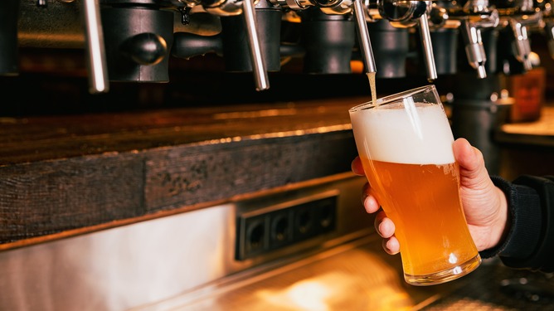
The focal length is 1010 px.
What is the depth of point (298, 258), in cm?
118.0
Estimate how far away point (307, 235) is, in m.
1.190
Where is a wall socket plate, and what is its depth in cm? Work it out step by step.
Position in the image: (284, 224)
Edges: (235, 241), (337, 205)
Span in the image = √((337 − 235)² + (241 − 205)²) = 108 px
Physical span ≈ 12.3 cm
Distance from the camera = focal length × physical span / span in the image = 1010 × 12.3 / 108 = 115.0 cm
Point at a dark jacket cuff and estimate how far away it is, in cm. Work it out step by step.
Position in the image: (518, 221)
Edges: (516, 258), (522, 185)
Span in the image = √((522 − 516)² + (258 − 185)²) = 73 px
Physical span ≈ 7.1 cm
Distance from the camera = focal length × physical span / span in the image = 1010 × 7.1 / 73 = 98.2 cm
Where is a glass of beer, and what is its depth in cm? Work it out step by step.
Position in the image: (417, 182)
Edges: (391, 96), (447, 280)
Span in the image = √((447 − 391)² + (280 − 96)²) = 192 px
Physical span ≈ 15.6 cm
Distance from the camera = focal length × physical span / span in the image = 1010 × 15.6 / 192 = 82.1 cm
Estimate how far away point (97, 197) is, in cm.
93.1
